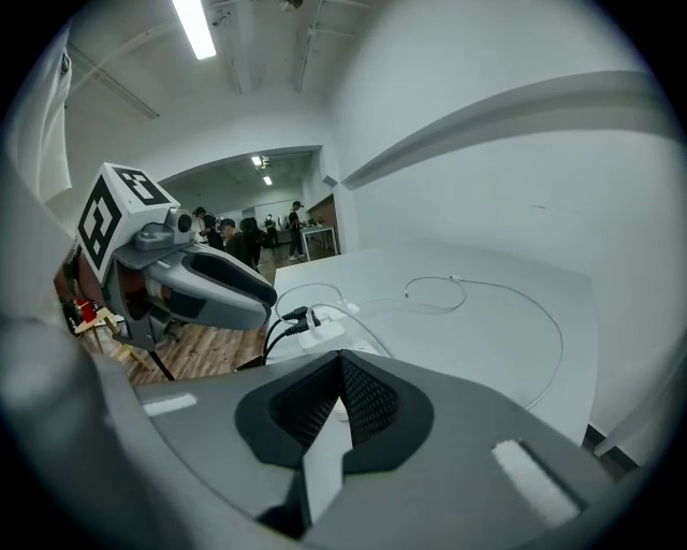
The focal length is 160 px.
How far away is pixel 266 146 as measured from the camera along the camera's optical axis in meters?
1.90

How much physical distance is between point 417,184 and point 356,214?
4.482 feet

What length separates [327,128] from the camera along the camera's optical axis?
2053 millimetres

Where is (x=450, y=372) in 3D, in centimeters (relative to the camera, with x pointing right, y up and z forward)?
(15.5, -14.6, 18.7)

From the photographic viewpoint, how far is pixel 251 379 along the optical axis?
0.06 metres

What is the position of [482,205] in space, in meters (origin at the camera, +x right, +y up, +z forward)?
(0.787, 0.373, 0.707)

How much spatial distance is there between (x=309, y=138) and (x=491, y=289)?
9.352 ft

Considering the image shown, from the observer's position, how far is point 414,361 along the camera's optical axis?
22.1cm

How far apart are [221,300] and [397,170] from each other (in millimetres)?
1659

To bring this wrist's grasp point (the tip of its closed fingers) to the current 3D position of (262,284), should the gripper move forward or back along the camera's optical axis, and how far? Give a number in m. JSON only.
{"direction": "forward", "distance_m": 0.056}

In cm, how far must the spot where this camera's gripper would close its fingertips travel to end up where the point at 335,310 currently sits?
13.9

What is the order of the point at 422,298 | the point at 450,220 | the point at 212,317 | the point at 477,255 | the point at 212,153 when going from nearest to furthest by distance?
the point at 212,317 → the point at 422,298 → the point at 477,255 → the point at 450,220 → the point at 212,153

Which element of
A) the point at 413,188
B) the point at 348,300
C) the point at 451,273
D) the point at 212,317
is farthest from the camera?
the point at 413,188

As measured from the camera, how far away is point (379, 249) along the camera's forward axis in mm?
933

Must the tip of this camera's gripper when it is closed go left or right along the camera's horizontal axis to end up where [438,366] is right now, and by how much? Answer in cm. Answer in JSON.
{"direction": "right", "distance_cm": 15.0}

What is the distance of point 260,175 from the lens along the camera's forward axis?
4193mm

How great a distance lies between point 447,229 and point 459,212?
158 mm

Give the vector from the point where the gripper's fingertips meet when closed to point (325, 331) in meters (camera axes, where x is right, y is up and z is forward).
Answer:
(-0.014, -0.017, 0.075)

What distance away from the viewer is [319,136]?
2.07 m

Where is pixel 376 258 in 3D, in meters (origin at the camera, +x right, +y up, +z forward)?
(0.161, 0.065, 0.775)

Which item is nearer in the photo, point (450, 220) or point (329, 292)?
point (329, 292)

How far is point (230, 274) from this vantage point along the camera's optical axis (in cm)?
15.6

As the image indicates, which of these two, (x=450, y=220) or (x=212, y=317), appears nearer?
(x=212, y=317)

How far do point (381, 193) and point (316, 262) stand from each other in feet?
4.22

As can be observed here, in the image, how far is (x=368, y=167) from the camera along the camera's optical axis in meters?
1.63

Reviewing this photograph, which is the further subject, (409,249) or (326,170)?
(326,170)

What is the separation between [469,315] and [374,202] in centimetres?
184.7
